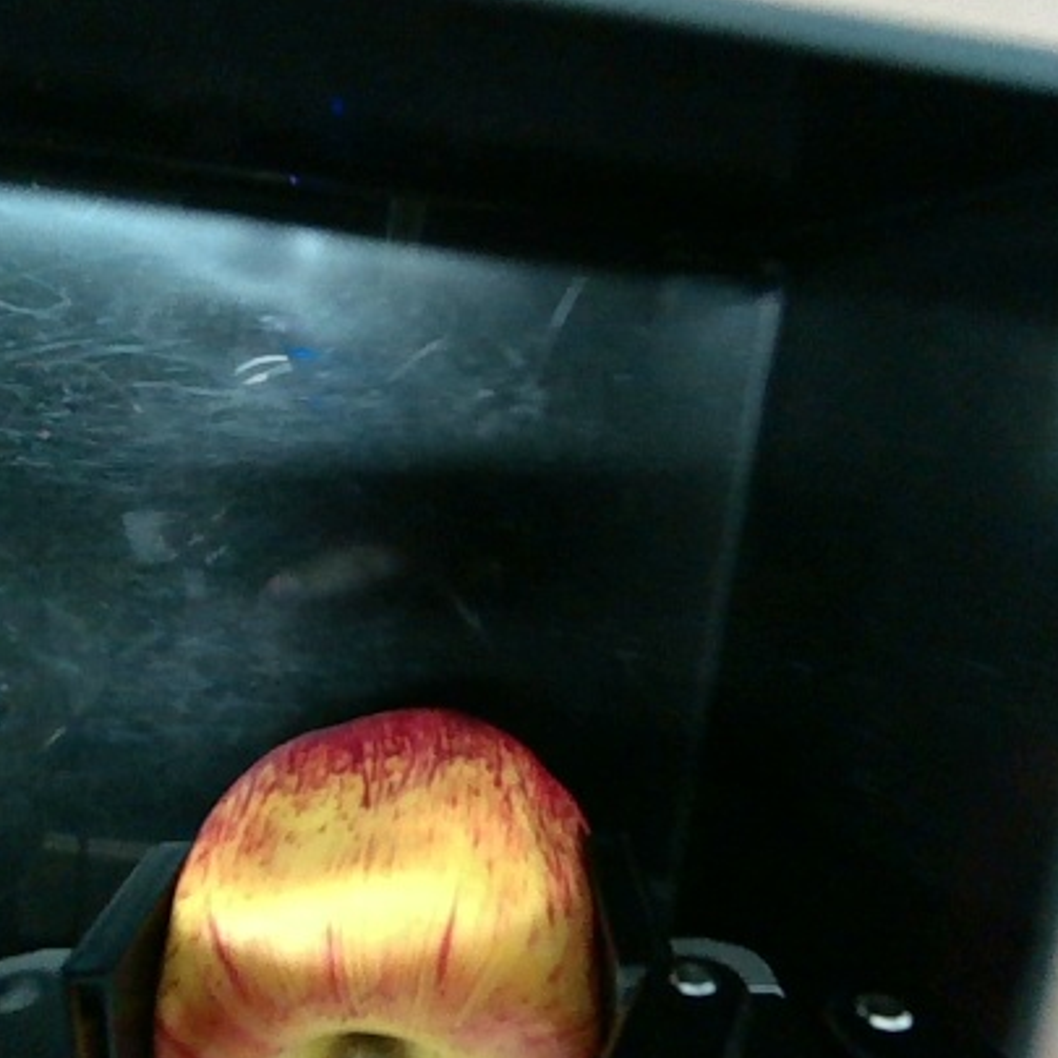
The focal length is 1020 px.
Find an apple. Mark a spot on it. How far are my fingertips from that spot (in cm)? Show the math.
Where the fingertips would meet: at (391, 887), depth ≈ 16.4 cm
Apple: at (385, 850), depth ≈ 13.2 cm
Ahead = object depth − fingertip depth = 13.2 − 16.4 = -3.2 cm
Right of the fingertips ≈ 0.1 cm
Down from the fingertips ≈ -1.7 cm
Total distance = √(ahead² + right² + down²) = √((-3.2)² + 0.1² + (-1.7)²) = 3.6 cm
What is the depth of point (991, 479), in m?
0.141
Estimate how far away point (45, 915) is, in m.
0.212
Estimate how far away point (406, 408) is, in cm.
20.1
